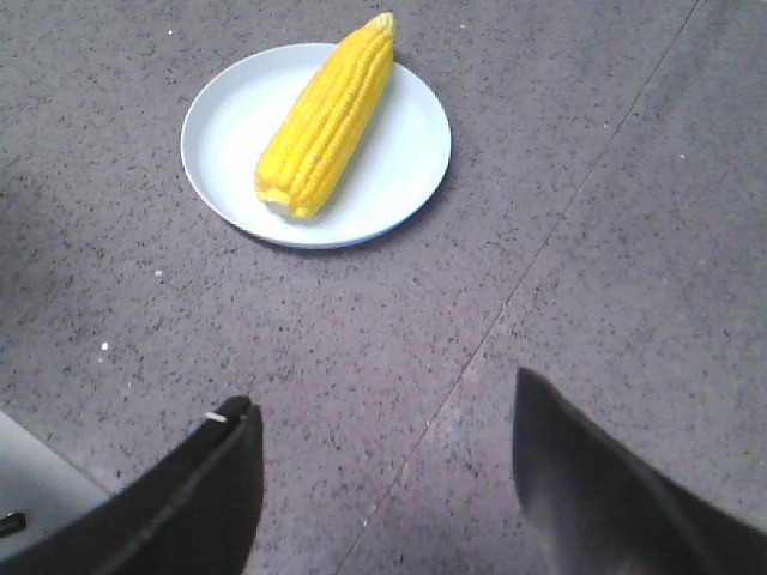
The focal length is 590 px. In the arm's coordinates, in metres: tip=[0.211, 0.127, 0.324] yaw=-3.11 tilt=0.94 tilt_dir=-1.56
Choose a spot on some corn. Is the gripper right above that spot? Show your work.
Corn: pixel (302, 164)
Spot straight below the gripper: (381, 573)
Gap right in the image ≈ -0.047 m
Gap up in the image ≈ 0.216 m
Image right, in the arm's axes = (cos(yaw), sin(yaw)) = (cos(-3.11), sin(-3.11)) = (-1.000, -0.032)
Image up, in the arm's axes = (-sin(yaw), cos(yaw)) = (0.032, -1.000)
Move = gap right · image right + gap up · image up = -0.047 · (-1.000, -0.032) + 0.216 · (0.032, -1.000) = (0.054, -0.214) m
New position = tip + move = (0.211, 0.127) + (0.054, -0.214) = (0.265, -0.087) m
Distance to move = √(0.054² + (-0.214)²) = 0.221 m
Lined up (within 0.02 m)? 0.221 ≥ 0.02, so no
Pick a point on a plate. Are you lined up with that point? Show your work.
Plate: pixel (398, 164)
Spot straight below the gripper: (381, 573)
Gap right in the image ≈ 0.014 m
Gap up in the image ≈ 0.259 m
Image right, in the arm's axes = (cos(yaw), sin(yaw)) = (cos(-3.11), sin(-3.11)) = (-1.000, -0.032)
Image up, in the arm's axes = (-sin(yaw), cos(yaw)) = (0.032, -1.000)
Move = gap right · image right + gap up · image up = 0.014 · (-1.000, -0.032) + 0.259 · (0.032, -1.000) = (-0.006, -0.259) m
New position = tip + move = (0.211, 0.127) + (-0.006, -0.259) = (0.205, -0.132) m
Distance to move = √((-0.006)² + (-0.259)²) = 0.259 m
Lined up (within 0.02 m)? 0.259 ≥ 0.02, so no
